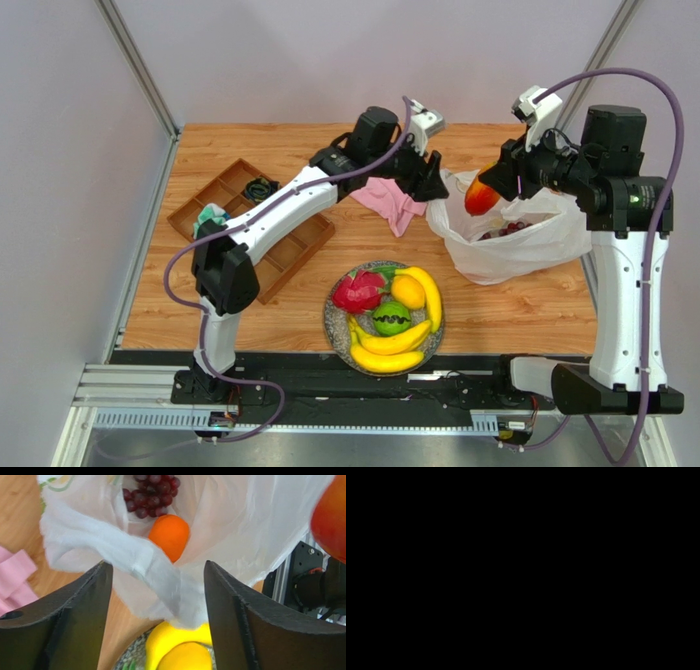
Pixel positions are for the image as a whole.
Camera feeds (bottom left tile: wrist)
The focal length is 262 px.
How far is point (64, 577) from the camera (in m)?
0.374
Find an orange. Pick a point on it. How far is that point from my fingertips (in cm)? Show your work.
Where the fingertips would meet: at (158, 568), depth ≈ 14.9 cm
Orange: at (170, 535), depth ≈ 39.0 cm
Ahead = object depth - fingertip depth = 39.0 - 14.9 = 24.1 cm
Right of the fingertips ≈ 1.7 cm
Down from the fingertips ≈ -1.8 cm
Total distance = sqrt(ahead^2 + right^2 + down^2) = sqrt(24.1^2 + 1.7^2 + (-1.8)^2) = 24.2 cm
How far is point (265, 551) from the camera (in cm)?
25.4
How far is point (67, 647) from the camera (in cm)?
7.7
